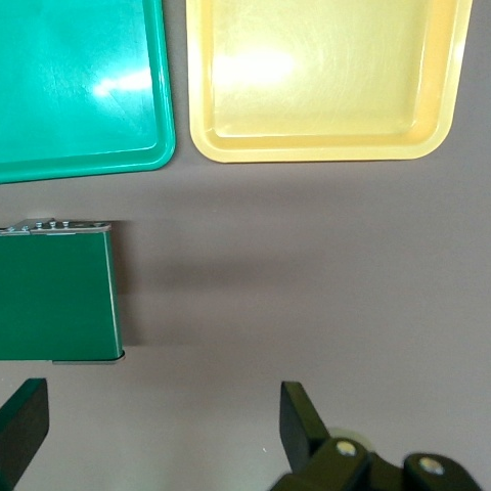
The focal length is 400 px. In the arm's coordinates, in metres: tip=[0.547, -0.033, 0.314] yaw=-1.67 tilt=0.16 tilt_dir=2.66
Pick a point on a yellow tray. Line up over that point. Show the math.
Yellow tray: at (297, 79)
Going straight down, the gripper lands at: (197, 227)
Gap right in the picture ~ 0.107 m
Gap up in the picture ~ 0.161 m
Picture right, in the arm's axes = (cos(yaw), sin(yaw)) = (cos(-1.67), sin(-1.67)) = (-0.099, -0.995)
Picture up, in the arm's axes = (-sin(yaw), cos(yaw)) = (0.995, -0.099)
Move = gap right * picture right + gap up * picture up = 0.107 * (-0.099, -0.995) + 0.161 * (0.995, -0.099) = (0.150, -0.122) m
Target = tip + move = (0.547, -0.033) + (0.150, -0.122) = (0.697, -0.155) m
Length of the move = sqrt(0.150**2 + (-0.122)**2) = 0.193 m
Already lined up (within 0.02 m)? 0.193 >= 0.02, so no
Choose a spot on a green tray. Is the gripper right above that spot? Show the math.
Green tray: at (51, 89)
Going straight down, the gripper lands at: (197, 227)
Gap right in the picture ~ -0.160 m
Gap up in the picture ~ 0.156 m
Picture right, in the arm's axes = (cos(yaw), sin(yaw)) = (cos(-1.67), sin(-1.67)) = (-0.099, -0.995)
Picture up, in the arm's axes = (-sin(yaw), cos(yaw)) = (0.995, -0.099)
Move = gap right * picture right + gap up * picture up = -0.160 * (-0.099, -0.995) + 0.156 * (0.995, -0.099) = (0.171, 0.144) m
Target = tip + move = (0.547, -0.033) + (0.171, 0.144) = (0.718, 0.111) m
Length of the move = sqrt(0.171**2 + 0.144**2) = 0.224 m
Lined up (within 0.02 m)? 0.224 >= 0.02, so no
